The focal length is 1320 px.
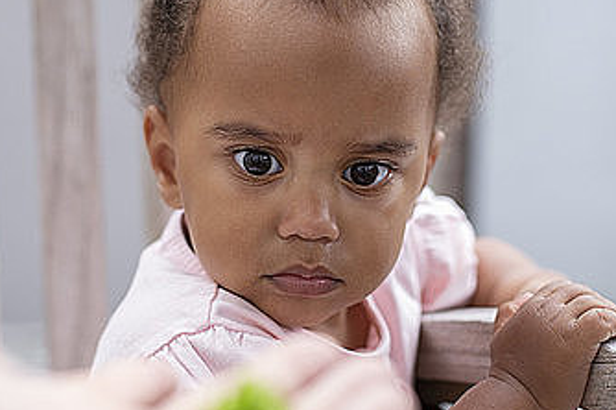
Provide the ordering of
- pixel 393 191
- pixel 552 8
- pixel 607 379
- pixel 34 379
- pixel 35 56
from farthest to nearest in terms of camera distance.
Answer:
pixel 552 8 → pixel 35 56 → pixel 393 191 → pixel 607 379 → pixel 34 379

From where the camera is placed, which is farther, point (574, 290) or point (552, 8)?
point (552, 8)

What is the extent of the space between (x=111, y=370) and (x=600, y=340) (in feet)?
1.07

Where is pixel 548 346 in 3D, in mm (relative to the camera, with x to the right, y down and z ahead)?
(123, 72, 673)

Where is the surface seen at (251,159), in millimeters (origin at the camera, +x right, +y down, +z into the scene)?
(-31, -25, 725)

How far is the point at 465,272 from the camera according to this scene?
986 mm

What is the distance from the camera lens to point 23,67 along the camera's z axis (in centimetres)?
220

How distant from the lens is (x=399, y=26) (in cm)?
75

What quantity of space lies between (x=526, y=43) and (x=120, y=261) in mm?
808

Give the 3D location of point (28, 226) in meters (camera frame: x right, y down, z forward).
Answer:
(-0.48, 0.04, 2.27)

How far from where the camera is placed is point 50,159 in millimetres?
1111

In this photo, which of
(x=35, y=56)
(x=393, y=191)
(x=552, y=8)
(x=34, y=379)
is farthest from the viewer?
(x=552, y=8)

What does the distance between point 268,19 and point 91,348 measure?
0.51 m

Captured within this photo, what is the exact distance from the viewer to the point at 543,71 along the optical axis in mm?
2325

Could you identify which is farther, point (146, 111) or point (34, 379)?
point (146, 111)

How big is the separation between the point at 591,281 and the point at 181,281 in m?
1.75

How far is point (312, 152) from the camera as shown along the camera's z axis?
2.33 ft

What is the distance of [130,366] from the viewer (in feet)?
1.34

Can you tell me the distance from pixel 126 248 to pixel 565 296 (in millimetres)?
1682

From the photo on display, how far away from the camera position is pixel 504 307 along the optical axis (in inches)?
31.7

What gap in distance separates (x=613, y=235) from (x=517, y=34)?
431 mm

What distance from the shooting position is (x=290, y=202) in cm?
71

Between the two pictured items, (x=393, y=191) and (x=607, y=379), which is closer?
(x=607, y=379)
